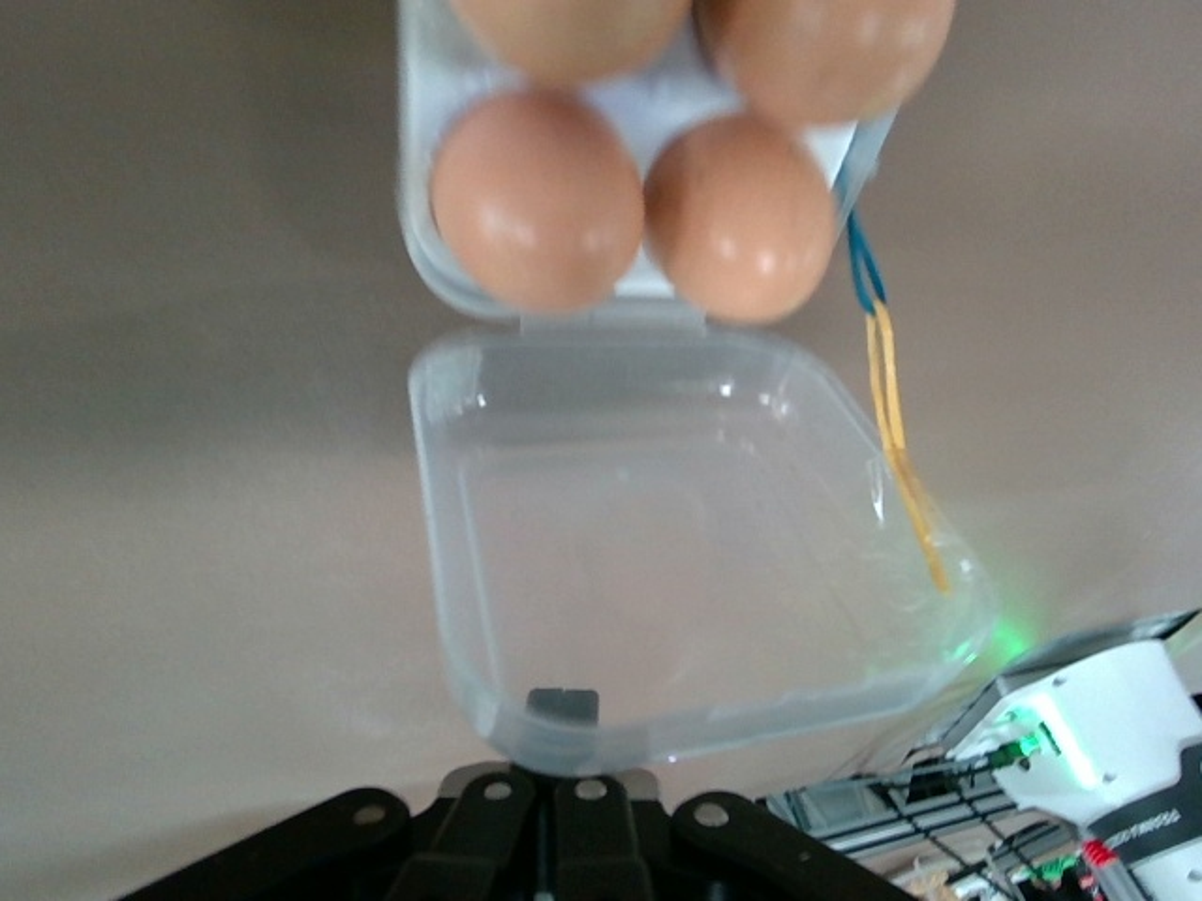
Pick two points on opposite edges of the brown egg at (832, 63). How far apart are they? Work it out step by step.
Actual span ≈ 3.8 cm
Edge pixels: (716, 63), (934, 63)
Span in the image = 934 − 716 = 218 px
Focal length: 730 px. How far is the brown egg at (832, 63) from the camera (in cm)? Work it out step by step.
Distance from the camera = focal length × actual span ÷ span in the image = 730 × 3.8 ÷ 218 = 12.7 cm
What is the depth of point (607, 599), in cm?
19.0
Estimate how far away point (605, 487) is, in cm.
21.0
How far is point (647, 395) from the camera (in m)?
0.214
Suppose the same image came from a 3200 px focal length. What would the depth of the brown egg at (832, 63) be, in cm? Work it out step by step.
Distance from the camera = focal length × actual span ÷ span in the image = 3200 × 3.8 ÷ 218 = 55.8 cm
